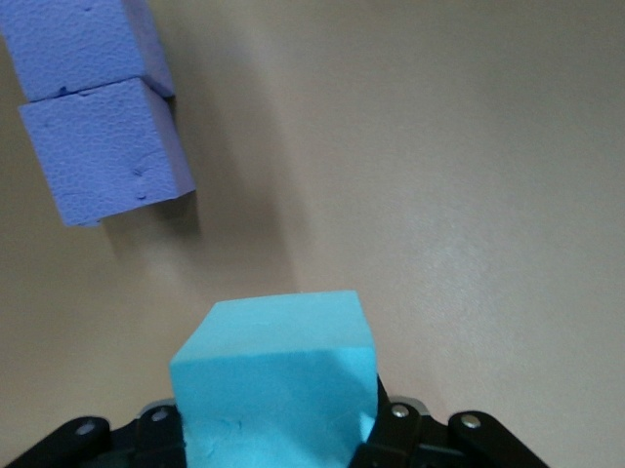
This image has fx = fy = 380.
**Question:** what depth is the held light blue block at (275, 386) at
[1] 111 mm
[2] 71 mm
**Answer:** 1

**Question:** Compute the depth of the surface at (468, 61) in camera coordinates.
[1] 2129 mm
[2] 1025 mm
[3] 237 mm
[4] 493 mm
**Answer:** 3

**Question:** Range to the surface at (369, 90)?
[1] 146 mm
[2] 241 mm
**Answer:** 2

**Question:** Range to the surface at (77, 31)?
[1] 176 mm
[2] 372 mm
[3] 83 mm
**Answer:** 1

**Question:** Work out how far the surface at (533, 98) is from the camera's viewpoint.
[1] 128 mm
[2] 241 mm
[3] 455 mm
**Answer:** 2

**Question:** Any idea how far the held light blue block at (275, 386) is from the surface at (468, 61)?
[1] 426 mm
[2] 797 mm
[3] 227 mm
[4] 1492 mm
**Answer:** 3

**Question:** Camera-to-surface at (561, 292) range?
[1] 471 mm
[2] 267 mm
[3] 151 mm
**Answer:** 2

**Question:** How far back from the lens is the surface at (316, 86)?
[1] 502 mm
[2] 116 mm
[3] 56 mm
[4] 241 mm
**Answer:** 4

